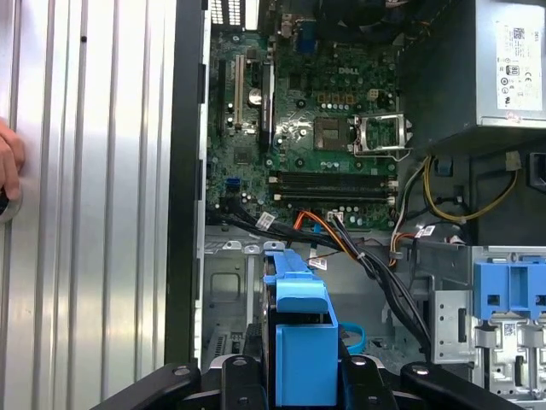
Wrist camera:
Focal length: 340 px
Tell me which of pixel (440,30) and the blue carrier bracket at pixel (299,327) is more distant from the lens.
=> Pixel (440,30)
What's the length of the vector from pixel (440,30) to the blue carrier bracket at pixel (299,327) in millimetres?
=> 369 mm
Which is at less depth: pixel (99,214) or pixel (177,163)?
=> Pixel (177,163)
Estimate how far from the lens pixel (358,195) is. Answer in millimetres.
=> 417 mm
